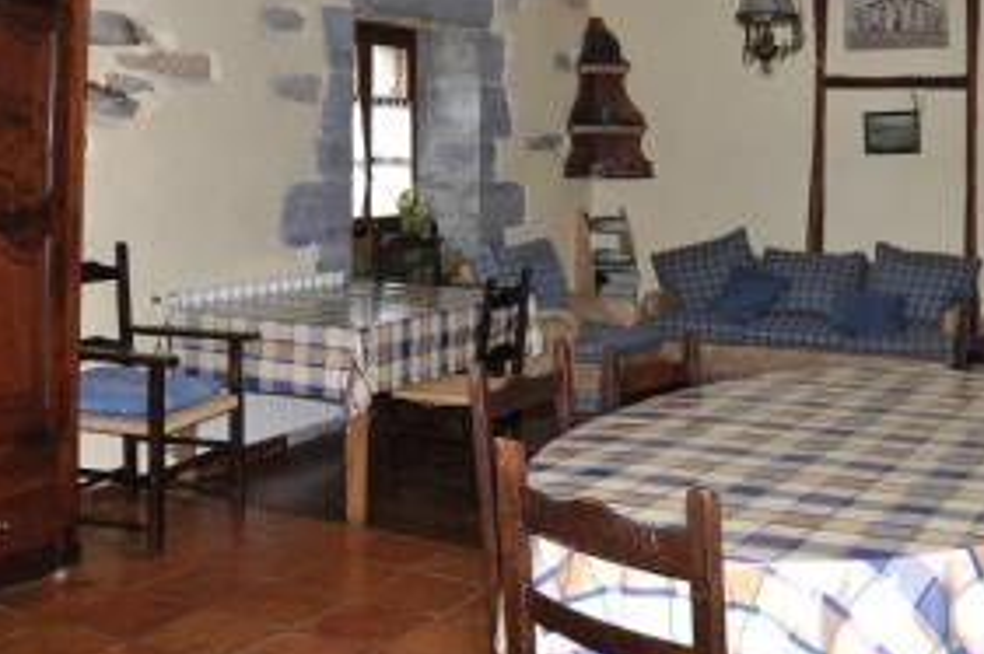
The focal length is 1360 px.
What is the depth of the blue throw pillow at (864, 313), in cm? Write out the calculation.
Edges: (831, 314), (906, 314)
True size ≈ 37.6 cm
Size in the image = 906 - 831 = 75 px
Depth = focal length × true size / size in the image = 1360 × 37.6 / 75 = 681.8 cm
